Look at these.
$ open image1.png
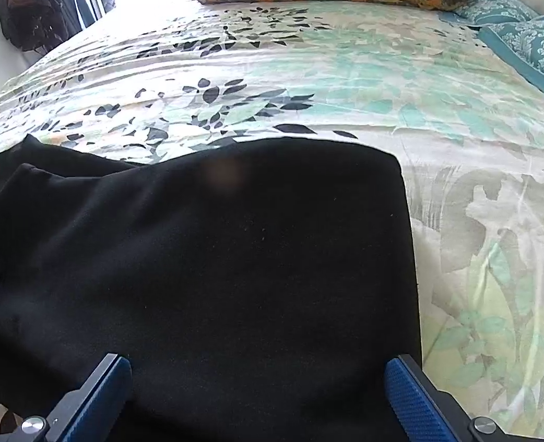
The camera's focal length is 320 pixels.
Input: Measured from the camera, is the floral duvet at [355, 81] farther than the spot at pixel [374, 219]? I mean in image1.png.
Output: Yep
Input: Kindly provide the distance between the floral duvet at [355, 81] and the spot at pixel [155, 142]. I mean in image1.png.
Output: About 25.0 cm
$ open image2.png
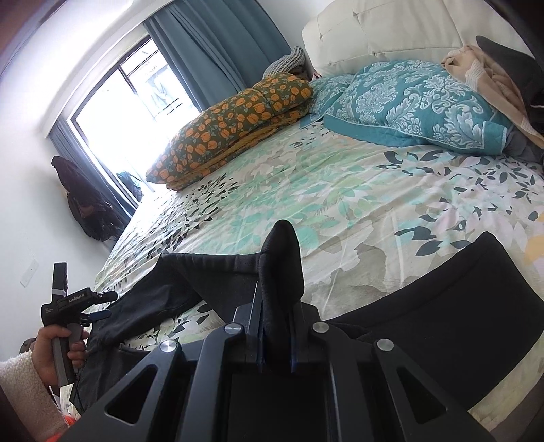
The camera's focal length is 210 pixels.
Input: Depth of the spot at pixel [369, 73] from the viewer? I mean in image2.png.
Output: About 52.0 cm
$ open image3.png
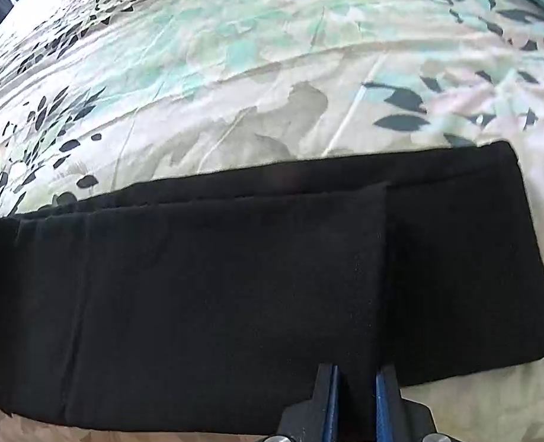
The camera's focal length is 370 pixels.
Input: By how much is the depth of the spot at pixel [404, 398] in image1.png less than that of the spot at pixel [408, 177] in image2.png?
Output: 20.1 cm
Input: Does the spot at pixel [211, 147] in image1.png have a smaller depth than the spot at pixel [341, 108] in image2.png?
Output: Yep
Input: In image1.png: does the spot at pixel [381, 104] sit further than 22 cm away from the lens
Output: Yep
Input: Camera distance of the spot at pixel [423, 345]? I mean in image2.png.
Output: About 12.6 cm
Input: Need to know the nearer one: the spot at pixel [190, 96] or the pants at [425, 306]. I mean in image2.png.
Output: The pants at [425, 306]
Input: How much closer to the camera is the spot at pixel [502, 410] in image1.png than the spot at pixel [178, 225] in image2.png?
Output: 61.2 cm
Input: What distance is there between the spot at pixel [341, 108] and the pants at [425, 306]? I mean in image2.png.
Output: About 69.8 cm
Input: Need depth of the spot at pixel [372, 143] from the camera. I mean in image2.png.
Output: About 44.6 cm
